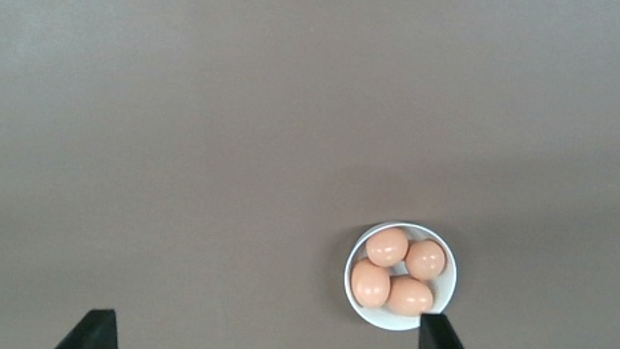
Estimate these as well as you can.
[request] Report the distance the brown egg @ column 370, row 280 lies ahead of the fingertips along the gripper's heading. (Unit: m)
[reply] 0.366
[request] Report the distance the topmost egg @ column 385, row 247 lies ahead of the fingertips along the gripper's heading. (Unit: m)
[reply] 0.363
[request] Report the distance the bowl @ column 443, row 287 lies ahead of the fingertips along the gripper's heading. (Unit: m)
[reply] 0.376
[request] To grab the topmost egg @ column 385, row 247, do I steer left or right?
[reply] right
[request] For the bowl, what's the left/right correction for the gripper, in m? Positive means right.
[reply] 0.163
